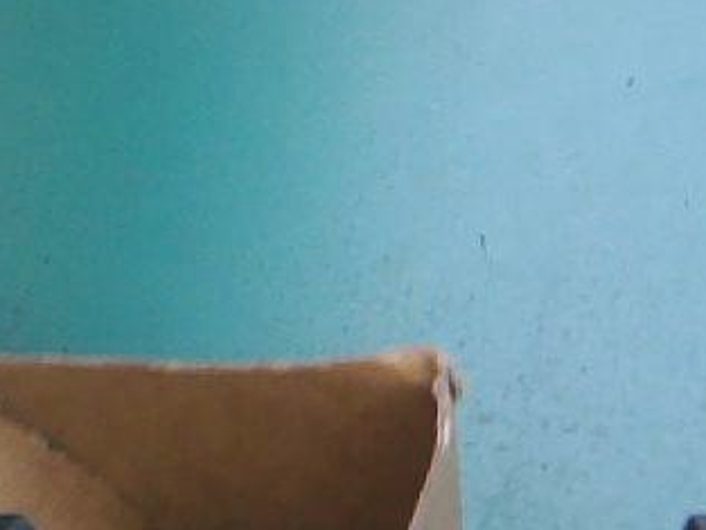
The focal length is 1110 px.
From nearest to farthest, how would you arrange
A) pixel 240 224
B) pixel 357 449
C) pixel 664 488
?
pixel 357 449 → pixel 664 488 → pixel 240 224

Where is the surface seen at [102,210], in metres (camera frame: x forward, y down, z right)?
(0.455, -0.022, -0.102)

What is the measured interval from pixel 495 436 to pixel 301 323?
0.279 feet

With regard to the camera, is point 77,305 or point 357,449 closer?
point 357,449

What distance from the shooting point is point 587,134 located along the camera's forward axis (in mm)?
450

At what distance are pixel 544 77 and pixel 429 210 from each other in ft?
0.252

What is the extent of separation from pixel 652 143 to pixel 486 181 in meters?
0.067

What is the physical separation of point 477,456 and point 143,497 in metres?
0.143

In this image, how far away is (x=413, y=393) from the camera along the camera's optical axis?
0.232 m

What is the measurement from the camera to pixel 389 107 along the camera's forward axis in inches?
18.27

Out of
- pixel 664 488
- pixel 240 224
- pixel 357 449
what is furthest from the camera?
pixel 240 224

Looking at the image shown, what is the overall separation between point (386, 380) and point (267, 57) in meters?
0.279

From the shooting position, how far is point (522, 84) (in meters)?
0.462

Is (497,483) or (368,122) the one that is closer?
(497,483)

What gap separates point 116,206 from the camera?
1.493 feet

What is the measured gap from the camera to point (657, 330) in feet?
1.350

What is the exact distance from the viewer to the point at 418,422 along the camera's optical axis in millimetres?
243

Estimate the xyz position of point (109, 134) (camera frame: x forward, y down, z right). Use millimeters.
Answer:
(471, -55, -103)

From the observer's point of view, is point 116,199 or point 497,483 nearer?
point 497,483

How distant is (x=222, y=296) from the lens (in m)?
0.433

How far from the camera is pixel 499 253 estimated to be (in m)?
0.430

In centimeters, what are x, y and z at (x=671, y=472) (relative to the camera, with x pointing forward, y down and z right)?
(38.9, 7.3, 11.1)

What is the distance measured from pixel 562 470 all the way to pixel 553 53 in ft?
0.582
